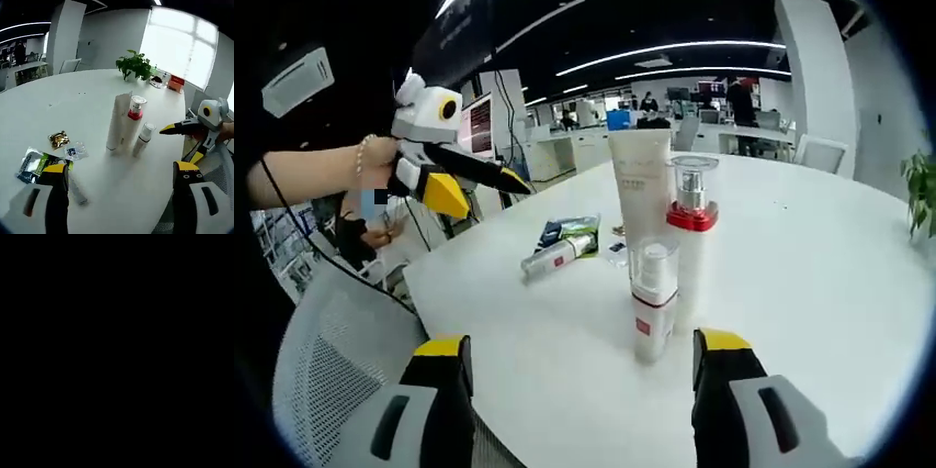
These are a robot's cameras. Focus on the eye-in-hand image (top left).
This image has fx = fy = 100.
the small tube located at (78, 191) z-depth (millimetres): 162
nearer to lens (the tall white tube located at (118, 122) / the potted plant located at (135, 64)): tall white tube
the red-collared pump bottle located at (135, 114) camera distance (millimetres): 251
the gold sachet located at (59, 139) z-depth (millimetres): 292
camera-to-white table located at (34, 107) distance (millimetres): 394
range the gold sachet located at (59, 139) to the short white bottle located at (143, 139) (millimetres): 257
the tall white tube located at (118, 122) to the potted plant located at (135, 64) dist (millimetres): 823
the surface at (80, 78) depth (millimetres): 841
